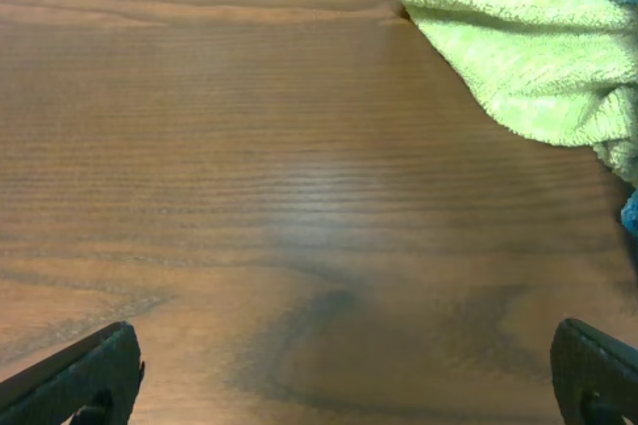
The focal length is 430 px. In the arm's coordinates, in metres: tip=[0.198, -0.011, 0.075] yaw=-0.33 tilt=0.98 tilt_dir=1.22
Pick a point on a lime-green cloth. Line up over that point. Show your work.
Lime-green cloth: pixel (540, 60)
Going straight down, the gripper lands at: (333, 399)
Error right in the picture ≈ 0.104 m
Error up in the picture ≈ 0.155 m
Picture right, in the arm's axes = (cos(yaw), sin(yaw)) = (cos(-0.33), sin(-0.33)) = (0.946, -0.324)
Picture up, in the arm's axes = (-sin(yaw), cos(yaw)) = (0.324, 0.946)
Move = error right × picture right + error up × picture up = 0.104 × (0.946, -0.324) + 0.155 × (0.324, 0.946) = (0.149, 0.113) m
New position = tip + move = (0.198, -0.011) + (0.149, 0.113) = (0.347, 0.102) m
Distance to move = √(0.149² + 0.113²) = 0.187 m
Lined up before the move (within 0.02 m)? 0.187 ≥ 0.02, so no
